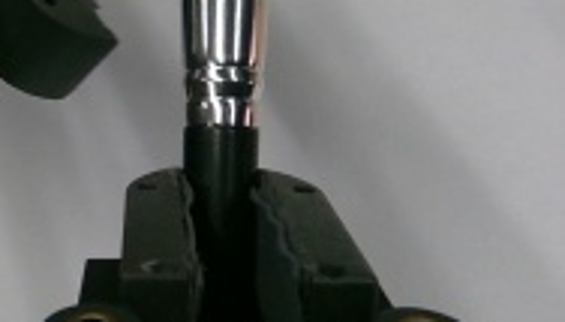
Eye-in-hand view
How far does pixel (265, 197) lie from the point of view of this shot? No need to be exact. That's 0.09 m.
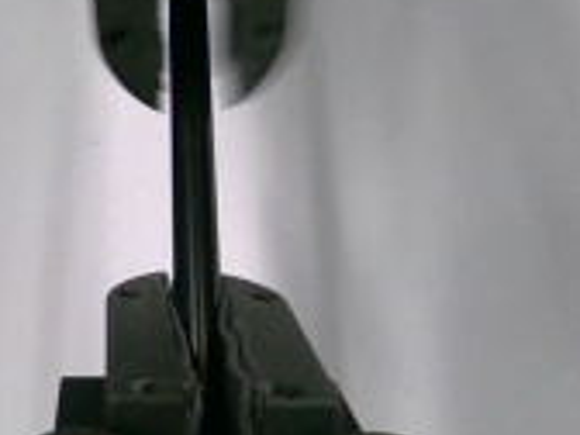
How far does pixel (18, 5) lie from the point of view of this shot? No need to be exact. That's 0.20 m.
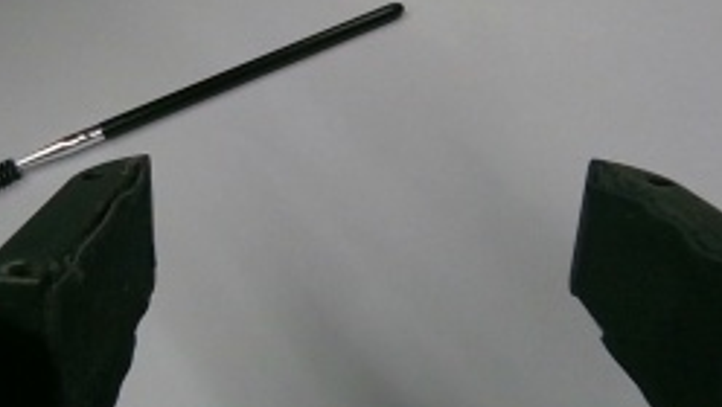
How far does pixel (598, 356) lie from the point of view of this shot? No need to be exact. That's 0.17 m.
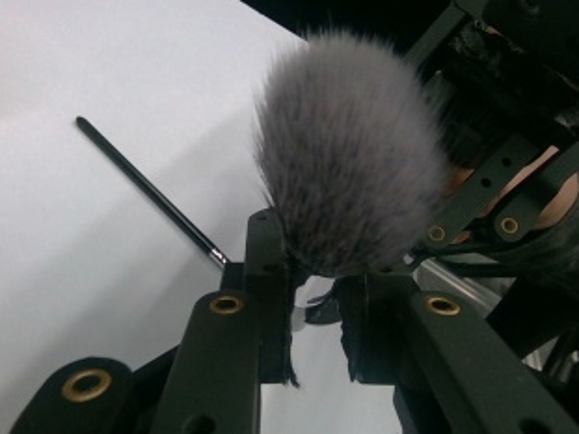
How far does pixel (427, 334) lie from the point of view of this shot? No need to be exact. That's 0.07 m.
